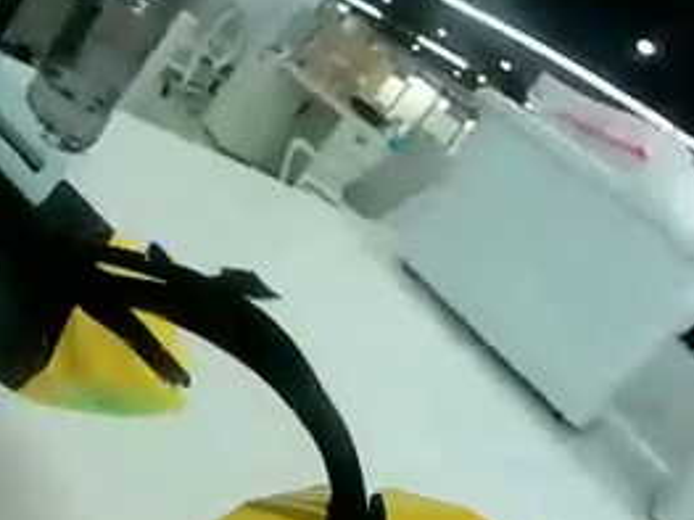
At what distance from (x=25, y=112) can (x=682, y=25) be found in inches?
177.82

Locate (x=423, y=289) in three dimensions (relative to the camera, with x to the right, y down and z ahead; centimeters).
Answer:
(10.7, 4.1, 77.5)

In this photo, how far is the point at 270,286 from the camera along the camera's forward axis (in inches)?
17.17

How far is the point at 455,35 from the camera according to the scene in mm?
5202

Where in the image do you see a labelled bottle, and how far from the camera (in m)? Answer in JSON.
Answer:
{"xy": [112, 9], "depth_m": 0.317}

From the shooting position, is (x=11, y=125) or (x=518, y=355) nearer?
(x=11, y=125)

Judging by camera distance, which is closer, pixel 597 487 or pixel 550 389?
pixel 597 487

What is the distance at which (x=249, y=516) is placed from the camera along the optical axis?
0.093 metres

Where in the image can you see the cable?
[296, 378]

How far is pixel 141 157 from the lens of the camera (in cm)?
47.4

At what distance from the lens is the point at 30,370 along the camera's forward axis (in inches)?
4.60

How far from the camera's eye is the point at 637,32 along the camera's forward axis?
12.975ft

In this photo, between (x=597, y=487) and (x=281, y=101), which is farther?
(x=281, y=101)

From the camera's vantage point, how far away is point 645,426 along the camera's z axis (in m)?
0.907

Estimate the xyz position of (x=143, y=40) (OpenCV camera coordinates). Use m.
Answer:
(-0.143, -0.150, 0.350)

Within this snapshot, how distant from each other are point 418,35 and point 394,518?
572.0 centimetres

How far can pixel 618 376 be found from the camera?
60.2 centimetres

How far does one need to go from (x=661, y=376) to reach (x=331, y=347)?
792mm

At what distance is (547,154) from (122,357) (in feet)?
2.107
